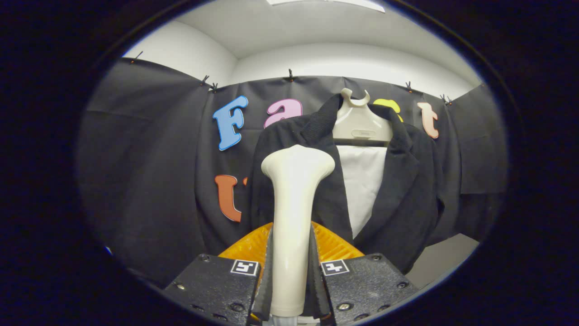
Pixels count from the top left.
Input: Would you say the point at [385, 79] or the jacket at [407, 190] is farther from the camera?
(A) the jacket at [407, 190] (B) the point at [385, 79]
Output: B
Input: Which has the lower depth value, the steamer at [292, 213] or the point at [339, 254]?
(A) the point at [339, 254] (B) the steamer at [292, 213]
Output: A
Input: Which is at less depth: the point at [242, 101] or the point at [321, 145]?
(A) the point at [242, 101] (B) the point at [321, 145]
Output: B
